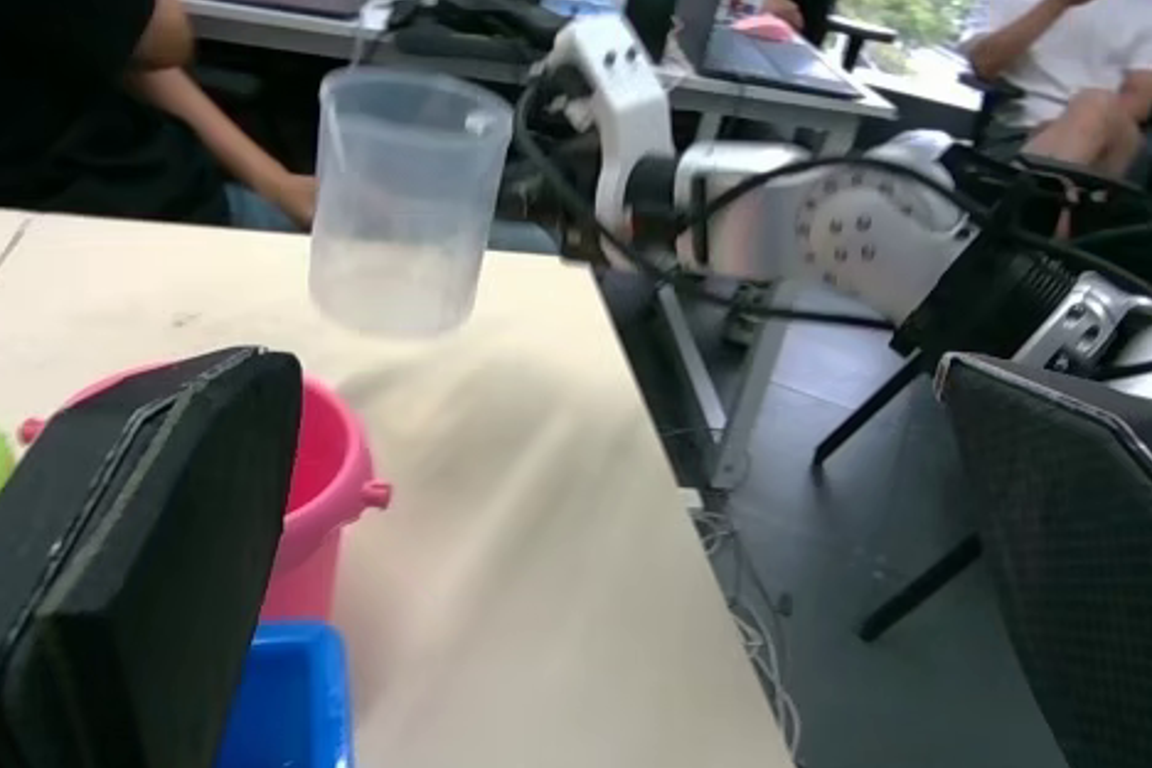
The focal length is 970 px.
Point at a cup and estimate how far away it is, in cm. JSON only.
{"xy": [417, 220], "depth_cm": 42.4}
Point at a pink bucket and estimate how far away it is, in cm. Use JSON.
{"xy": [336, 488], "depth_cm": 28.4}
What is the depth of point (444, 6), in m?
0.995
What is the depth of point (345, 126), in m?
0.411
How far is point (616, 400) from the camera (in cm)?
51.9
